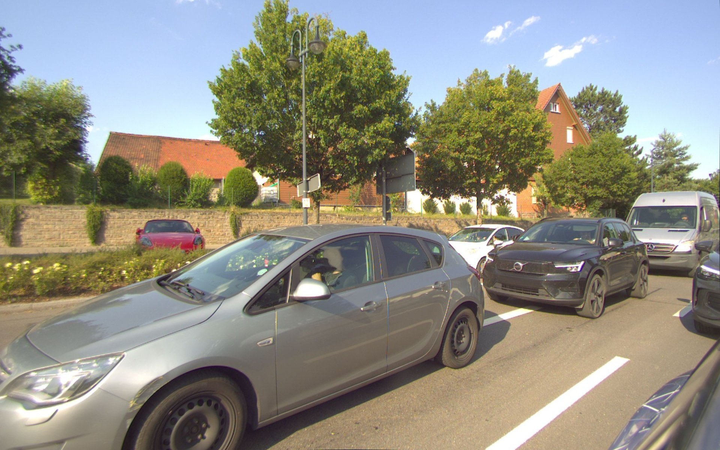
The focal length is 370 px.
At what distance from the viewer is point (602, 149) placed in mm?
22875

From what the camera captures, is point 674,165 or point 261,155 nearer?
point 261,155

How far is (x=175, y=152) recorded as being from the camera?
39.4 meters

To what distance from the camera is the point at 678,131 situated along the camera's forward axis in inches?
1658

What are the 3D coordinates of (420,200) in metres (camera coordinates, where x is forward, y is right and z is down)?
(30.56, 5.32, -1.61)

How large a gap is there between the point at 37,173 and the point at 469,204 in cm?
2877

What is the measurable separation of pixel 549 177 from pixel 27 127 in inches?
1146

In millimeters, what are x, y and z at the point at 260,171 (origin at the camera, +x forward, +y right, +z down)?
(13700, -3496, -1731)

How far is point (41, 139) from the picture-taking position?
16.6 metres

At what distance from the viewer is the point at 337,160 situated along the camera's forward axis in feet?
44.5

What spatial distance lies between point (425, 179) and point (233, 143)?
10.4 meters

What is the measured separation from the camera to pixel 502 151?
1798 centimetres

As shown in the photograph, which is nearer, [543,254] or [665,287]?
[543,254]

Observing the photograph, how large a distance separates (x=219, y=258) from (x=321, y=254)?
1335mm

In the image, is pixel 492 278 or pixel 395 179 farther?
pixel 395 179

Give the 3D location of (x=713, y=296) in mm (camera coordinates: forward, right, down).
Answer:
(4705, 4528, 916)

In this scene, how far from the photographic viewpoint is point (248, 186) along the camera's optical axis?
73.9 ft

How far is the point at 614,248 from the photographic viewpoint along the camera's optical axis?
6530 mm

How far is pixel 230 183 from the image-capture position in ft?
73.0

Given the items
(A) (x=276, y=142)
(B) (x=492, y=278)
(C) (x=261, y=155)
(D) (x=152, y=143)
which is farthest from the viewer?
(D) (x=152, y=143)

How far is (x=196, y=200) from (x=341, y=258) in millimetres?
20696

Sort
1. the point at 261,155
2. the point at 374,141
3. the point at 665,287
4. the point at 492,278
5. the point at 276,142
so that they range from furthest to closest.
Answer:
the point at 261,155 → the point at 276,142 → the point at 374,141 → the point at 665,287 → the point at 492,278

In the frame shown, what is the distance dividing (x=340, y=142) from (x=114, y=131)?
38.1m
